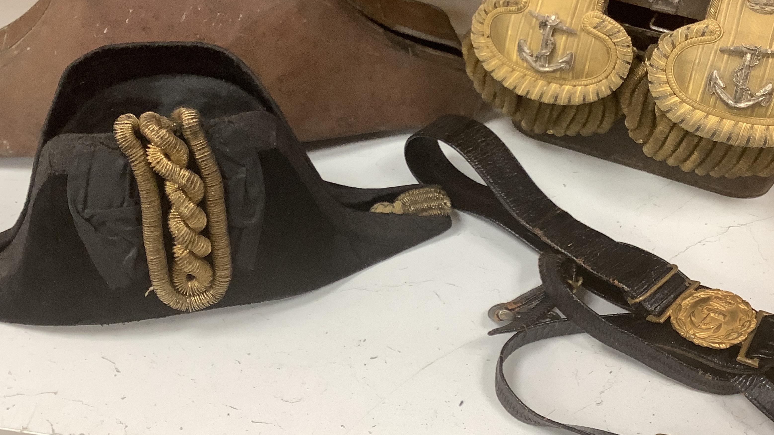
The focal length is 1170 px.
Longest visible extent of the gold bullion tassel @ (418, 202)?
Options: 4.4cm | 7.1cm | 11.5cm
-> 7.1cm
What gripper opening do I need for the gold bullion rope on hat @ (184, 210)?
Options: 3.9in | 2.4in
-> 2.4in
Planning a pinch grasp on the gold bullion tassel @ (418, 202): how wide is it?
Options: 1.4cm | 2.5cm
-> 2.5cm
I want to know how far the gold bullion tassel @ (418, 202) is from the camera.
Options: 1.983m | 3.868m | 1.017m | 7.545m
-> 1.017m
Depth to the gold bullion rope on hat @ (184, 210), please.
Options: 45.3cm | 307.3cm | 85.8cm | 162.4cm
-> 85.8cm
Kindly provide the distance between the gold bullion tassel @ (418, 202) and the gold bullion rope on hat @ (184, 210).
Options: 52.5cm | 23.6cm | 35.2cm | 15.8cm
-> 23.6cm
